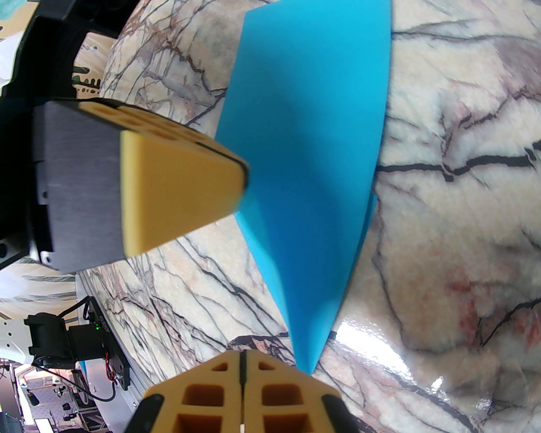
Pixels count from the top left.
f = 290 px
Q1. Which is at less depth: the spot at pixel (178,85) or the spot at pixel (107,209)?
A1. the spot at pixel (107,209)

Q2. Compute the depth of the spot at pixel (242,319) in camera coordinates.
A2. 163 mm

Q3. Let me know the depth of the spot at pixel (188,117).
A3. 210 mm

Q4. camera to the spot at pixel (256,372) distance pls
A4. 73 mm

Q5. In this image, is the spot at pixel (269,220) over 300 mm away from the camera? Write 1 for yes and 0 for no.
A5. 0

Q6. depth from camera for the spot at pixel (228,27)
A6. 176 mm

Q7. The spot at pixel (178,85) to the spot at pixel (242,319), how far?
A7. 195 mm

